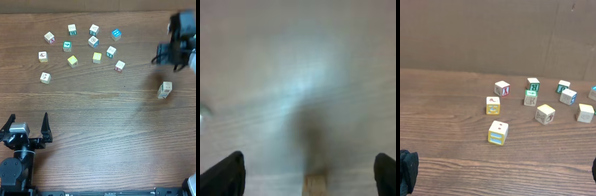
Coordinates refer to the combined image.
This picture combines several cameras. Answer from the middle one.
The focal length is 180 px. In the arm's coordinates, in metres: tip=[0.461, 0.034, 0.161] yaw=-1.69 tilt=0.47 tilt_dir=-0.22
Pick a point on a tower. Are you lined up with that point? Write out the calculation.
Tower: pixel (315, 184)
Where the gripper would land: (308, 124)
Error right in the image ≈ 0.009 m
Error up in the image ≈ -0.076 m
Image right, in the arm's axes = (cos(yaw), sin(yaw)) = (cos(-1.69), sin(-1.69)) = (-0.119, -0.993)
Image up, in the arm's axes = (-sin(yaw), cos(yaw)) = (0.993, -0.119)
Move = error right × image right + error up × image up = 0.009 × (-0.119, -0.993) + (-0.076) × (0.993, -0.119) = (-0.077, 0.000) m
Target = tip + move = (0.461, 0.034) + (-0.077, 0.000) = (0.384, 0.034) m
Distance to move = √((-0.077)² + 0.000²) = 0.077 m
Lined up (within 0.02 m)? 0.077 ≥ 0.02, so no
